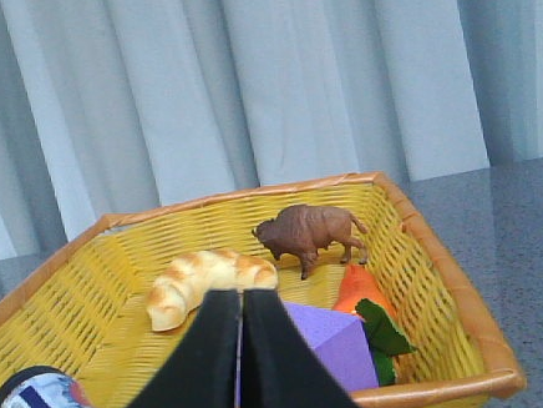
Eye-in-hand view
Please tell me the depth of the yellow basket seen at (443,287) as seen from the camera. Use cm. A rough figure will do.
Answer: 33 cm from the camera.
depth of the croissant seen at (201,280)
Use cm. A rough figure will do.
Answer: Roughly 50 cm from the viewpoint.
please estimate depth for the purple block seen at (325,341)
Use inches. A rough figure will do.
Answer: Estimated at 11 in.
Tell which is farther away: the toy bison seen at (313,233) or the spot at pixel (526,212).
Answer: The spot at pixel (526,212), it's more distant.
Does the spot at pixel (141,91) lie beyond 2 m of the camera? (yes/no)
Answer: No.
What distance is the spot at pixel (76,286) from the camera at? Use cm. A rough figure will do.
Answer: 49 cm from the camera.
